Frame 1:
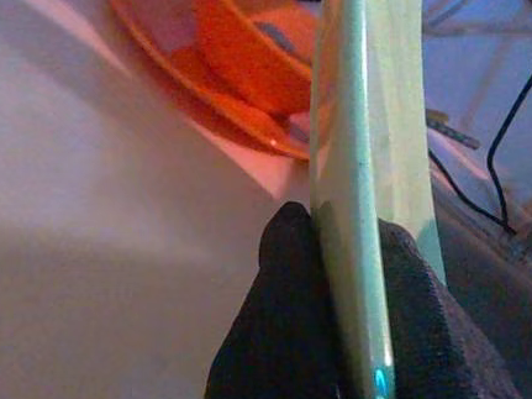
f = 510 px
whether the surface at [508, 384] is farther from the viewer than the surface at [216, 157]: No
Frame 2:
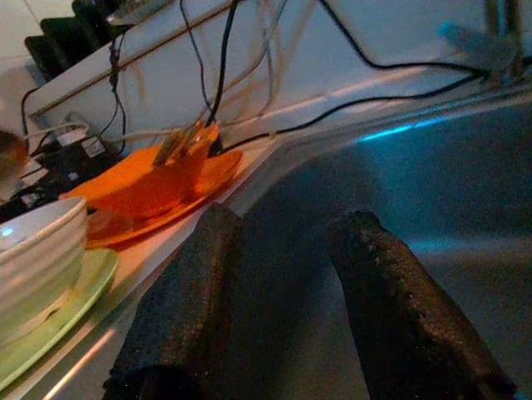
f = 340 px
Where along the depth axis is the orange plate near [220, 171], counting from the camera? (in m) ~0.397 m
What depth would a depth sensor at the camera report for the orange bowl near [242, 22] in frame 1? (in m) ~0.286 m
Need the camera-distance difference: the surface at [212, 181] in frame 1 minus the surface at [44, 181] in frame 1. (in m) ~0.067 m
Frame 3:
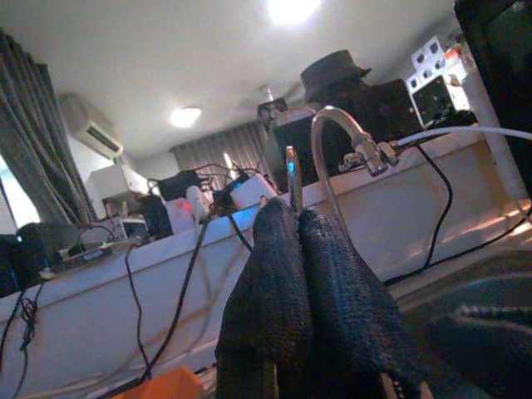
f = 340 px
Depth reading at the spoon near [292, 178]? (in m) ~0.111 m
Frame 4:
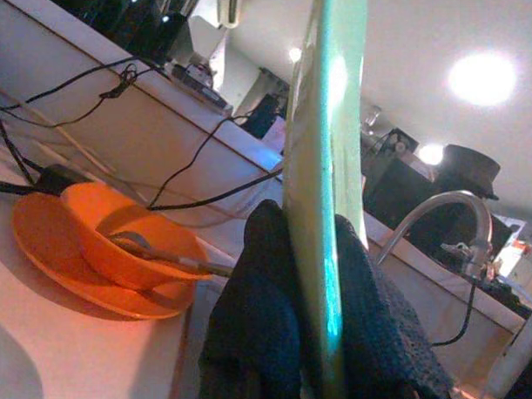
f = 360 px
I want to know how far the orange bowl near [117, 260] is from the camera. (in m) ~0.326 m
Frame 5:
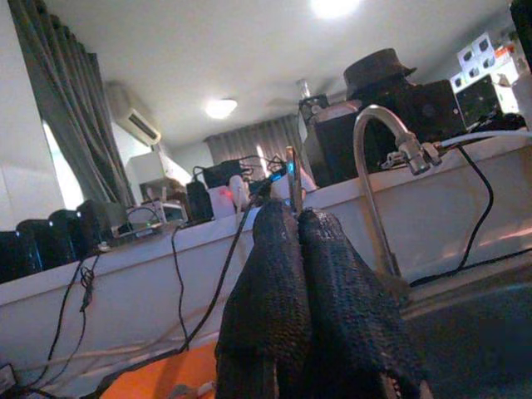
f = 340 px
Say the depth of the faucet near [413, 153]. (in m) ~0.386 m
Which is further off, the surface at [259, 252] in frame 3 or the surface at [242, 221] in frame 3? The surface at [242, 221] in frame 3
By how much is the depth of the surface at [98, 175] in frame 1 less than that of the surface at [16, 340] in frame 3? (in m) 0.304 m
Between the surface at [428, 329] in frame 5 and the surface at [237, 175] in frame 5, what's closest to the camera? The surface at [428, 329] in frame 5
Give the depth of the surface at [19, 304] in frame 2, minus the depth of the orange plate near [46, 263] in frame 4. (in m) -0.101 m
